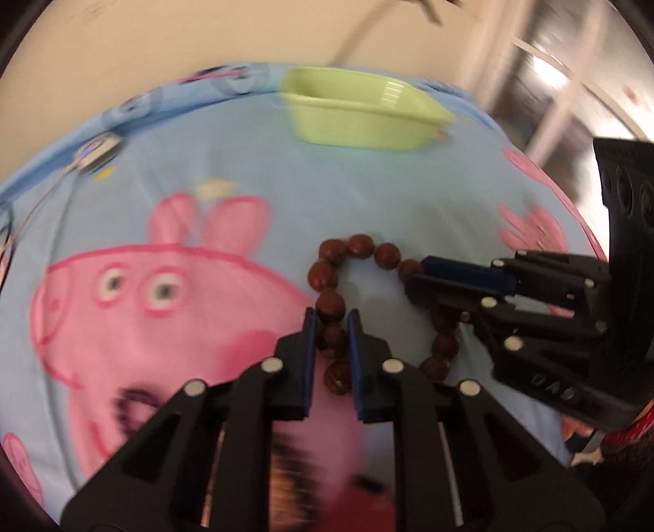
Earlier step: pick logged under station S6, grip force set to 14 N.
What distance separates the blue cartoon bedsheet @ (254, 172) from the light green plastic basin @ (360, 119)? Reply in plain English.
Straight-line distance, the blue cartoon bedsheet @ (254, 172) to the light green plastic basin @ (360, 119): 106 mm.
pixel (436, 208) vs pixel (210, 199), which is further away
Answer in a sentence.
Between pixel (436, 208) and pixel (210, 199), the greater distance from the camera belongs to pixel (436, 208).
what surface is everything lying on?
It's all on a light blue cloth printed with pink cartoon pigs.
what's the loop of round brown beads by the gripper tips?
It looks like a beaded bracelet.
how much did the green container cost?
I can't tell its price from the photo.
Estimate the distance from the camera to the blue cartoon bedsheet @ (254, 172). Answer in a sentence.
The image puts the blue cartoon bedsheet @ (254, 172) at a depth of 192 mm.
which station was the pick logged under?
Station S6
